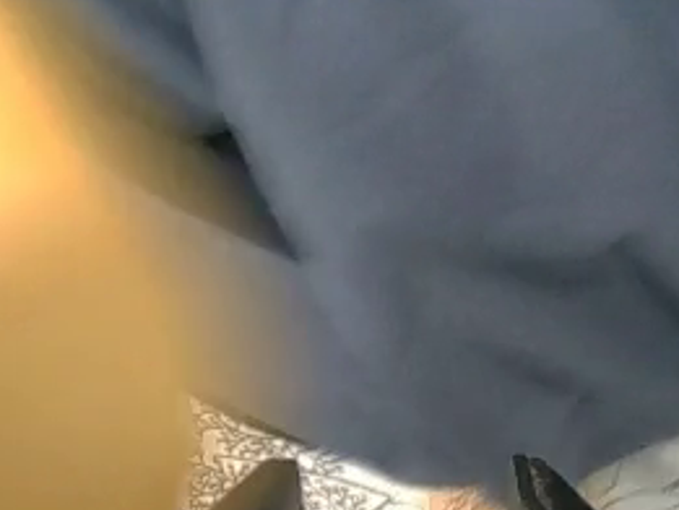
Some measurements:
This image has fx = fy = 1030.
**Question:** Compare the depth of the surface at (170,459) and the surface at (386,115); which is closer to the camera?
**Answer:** surface at (386,115)

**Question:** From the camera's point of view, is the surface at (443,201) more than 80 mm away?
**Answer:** Yes.

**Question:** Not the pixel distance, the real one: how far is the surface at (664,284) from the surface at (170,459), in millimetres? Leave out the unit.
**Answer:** 173

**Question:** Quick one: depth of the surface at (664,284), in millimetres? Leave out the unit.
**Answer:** 128

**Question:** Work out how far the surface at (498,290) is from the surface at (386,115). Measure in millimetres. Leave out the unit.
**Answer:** 27

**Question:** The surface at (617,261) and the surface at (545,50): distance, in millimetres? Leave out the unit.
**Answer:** 28

